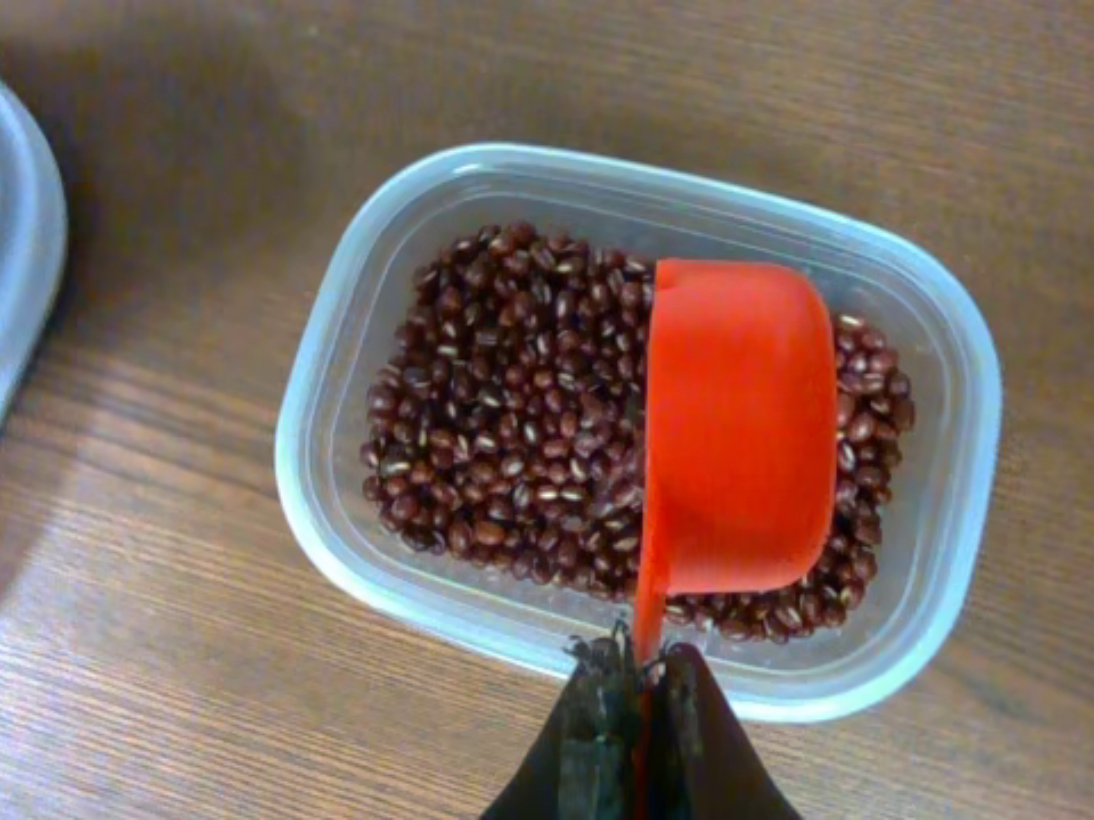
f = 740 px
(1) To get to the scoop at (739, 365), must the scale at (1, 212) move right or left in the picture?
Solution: right
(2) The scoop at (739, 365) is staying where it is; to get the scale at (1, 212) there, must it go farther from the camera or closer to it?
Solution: closer
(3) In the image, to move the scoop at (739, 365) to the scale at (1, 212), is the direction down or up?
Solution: up
